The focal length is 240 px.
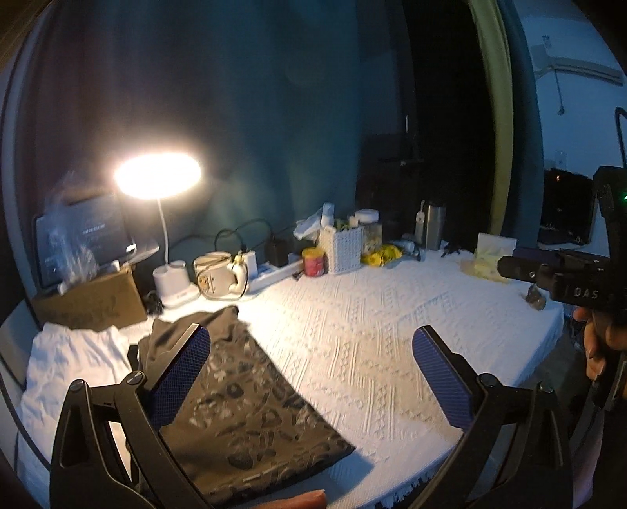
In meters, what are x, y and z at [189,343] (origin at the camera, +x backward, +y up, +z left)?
(-0.087, -0.035, 0.051)

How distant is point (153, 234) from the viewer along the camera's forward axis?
49.3 cm

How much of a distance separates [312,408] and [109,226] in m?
0.526

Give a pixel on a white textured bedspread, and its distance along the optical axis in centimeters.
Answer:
[372, 344], 39.2 centimeters

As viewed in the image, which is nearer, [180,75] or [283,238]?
[180,75]

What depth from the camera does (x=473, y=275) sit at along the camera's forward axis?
569 millimetres

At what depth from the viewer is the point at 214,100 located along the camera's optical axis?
1.334ft

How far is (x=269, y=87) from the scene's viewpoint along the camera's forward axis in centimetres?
43.2

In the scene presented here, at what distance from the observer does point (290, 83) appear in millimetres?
440

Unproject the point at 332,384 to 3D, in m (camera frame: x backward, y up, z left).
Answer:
(-0.319, -0.183, -0.029)

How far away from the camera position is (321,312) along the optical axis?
0.493m

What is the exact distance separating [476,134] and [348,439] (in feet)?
4.113

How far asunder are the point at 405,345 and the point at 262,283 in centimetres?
36.6

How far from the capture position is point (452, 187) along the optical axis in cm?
88.3

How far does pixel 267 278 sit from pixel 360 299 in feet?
0.767

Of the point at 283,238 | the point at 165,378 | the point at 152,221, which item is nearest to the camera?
the point at 165,378

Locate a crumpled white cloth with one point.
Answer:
[74,352]

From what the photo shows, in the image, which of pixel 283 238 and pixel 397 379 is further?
pixel 283 238

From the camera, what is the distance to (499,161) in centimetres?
77.4

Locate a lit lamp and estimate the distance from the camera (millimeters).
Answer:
[158,175], 371 millimeters
